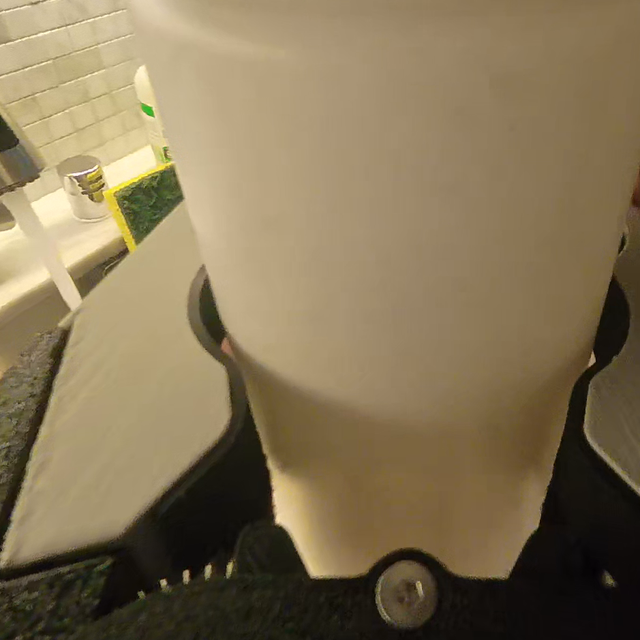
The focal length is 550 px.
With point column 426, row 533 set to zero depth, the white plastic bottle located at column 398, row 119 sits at -5.2 centimetres.
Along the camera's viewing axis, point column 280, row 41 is 5.1 centimetres out.
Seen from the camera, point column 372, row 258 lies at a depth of 6.5 centimetres.
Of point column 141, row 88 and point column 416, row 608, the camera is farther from point column 141, row 88.
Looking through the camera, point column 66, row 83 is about 62.4 centimetres away.
